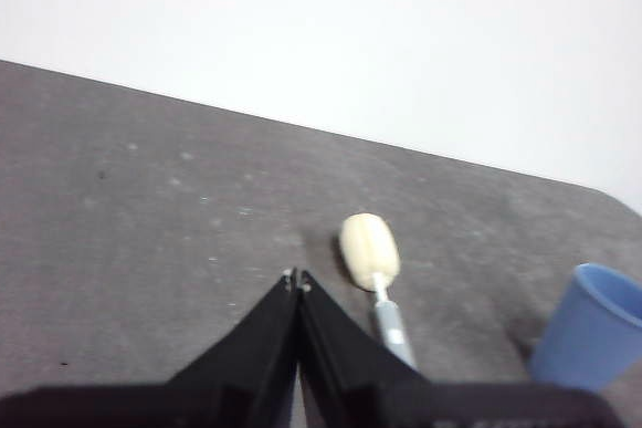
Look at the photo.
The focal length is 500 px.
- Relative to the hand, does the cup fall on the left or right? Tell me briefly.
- The cup? right.
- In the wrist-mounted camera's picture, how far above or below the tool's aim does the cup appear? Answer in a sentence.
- Go 19.7 cm down.
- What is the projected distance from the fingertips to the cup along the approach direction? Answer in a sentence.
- I'd say 24.4 cm.
